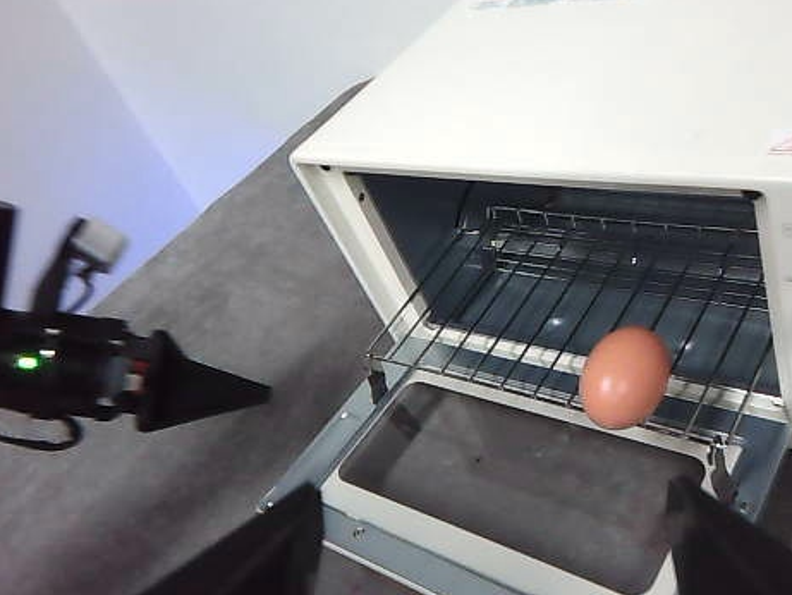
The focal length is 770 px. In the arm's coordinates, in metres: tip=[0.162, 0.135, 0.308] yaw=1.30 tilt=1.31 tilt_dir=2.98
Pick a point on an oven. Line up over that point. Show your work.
Oven: at (669, 66)
Going straight down, the gripper lands: below the picture
Gap right in the picture ≈ 0.068 m
Gap up in the picture ≈ 0.313 m
Picture right, in the arm's axes = (cos(yaw), sin(yaw)) = (cos(1.30), sin(1.30)) = (0.267, 0.964)
Picture up, in the arm's axes = (-sin(yaw), cos(yaw)) = (-0.964, 0.267)
Move = gap right × picture right + gap up × picture up = 0.068 × (0.267, 0.964) + 0.313 × (-0.964, 0.267) = (-0.284, 0.149) m
Goal = tip + move = (0.162, 0.135) + (-0.284, 0.149) = (-0.122, 0.284) m
Length of the move = √((-0.284)² + 0.149²) = 0.321 m
Lined up already (within 0.02 m)? 0.321 ≥ 0.02, so no
